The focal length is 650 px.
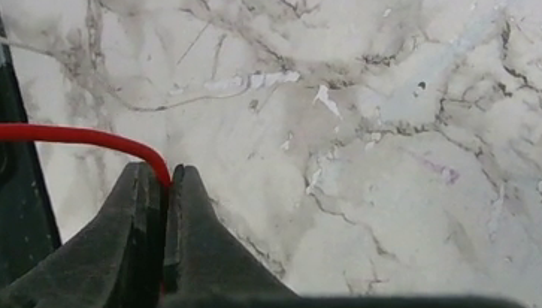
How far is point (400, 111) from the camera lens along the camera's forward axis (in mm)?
261

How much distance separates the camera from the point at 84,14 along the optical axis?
0.435 m

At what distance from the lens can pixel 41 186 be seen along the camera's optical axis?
16.27 inches

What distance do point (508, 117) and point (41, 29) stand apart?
0.356 m

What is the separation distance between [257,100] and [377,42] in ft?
0.211

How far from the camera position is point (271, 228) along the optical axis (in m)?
0.284

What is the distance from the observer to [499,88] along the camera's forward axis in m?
0.239

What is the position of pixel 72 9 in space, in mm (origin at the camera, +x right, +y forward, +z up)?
(-143, 447, 104)

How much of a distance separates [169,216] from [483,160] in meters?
0.156

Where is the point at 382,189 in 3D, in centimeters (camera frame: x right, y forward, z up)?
(4.2, 25.7, -1.3)

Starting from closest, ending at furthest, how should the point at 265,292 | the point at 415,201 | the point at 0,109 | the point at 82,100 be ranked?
the point at 265,292 → the point at 415,201 → the point at 82,100 → the point at 0,109

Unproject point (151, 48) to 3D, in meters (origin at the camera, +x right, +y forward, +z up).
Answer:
(-0.071, 0.375, 0.062)

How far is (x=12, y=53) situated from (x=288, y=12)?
0.897 feet

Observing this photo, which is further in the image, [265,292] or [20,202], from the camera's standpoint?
[20,202]

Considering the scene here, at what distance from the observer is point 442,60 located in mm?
256

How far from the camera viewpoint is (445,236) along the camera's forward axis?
23.7 cm

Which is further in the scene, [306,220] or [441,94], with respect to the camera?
[306,220]

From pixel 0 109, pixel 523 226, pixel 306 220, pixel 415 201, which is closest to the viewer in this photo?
pixel 523 226

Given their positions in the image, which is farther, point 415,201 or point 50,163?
point 50,163

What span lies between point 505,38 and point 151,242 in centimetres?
18.7

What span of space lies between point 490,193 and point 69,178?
0.826 feet

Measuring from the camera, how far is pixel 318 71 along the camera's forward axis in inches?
11.49

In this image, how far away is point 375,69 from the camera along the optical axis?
0.274 m
